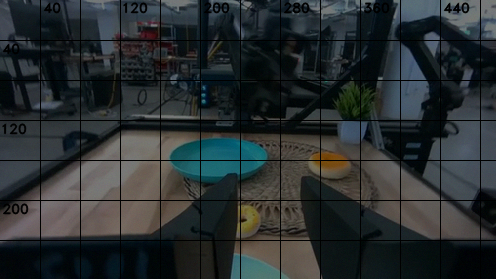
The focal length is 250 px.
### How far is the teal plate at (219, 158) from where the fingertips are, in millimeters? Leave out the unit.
397

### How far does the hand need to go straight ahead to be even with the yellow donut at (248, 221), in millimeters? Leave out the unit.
169

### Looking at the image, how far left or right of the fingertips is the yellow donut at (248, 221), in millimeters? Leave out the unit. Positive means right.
-13

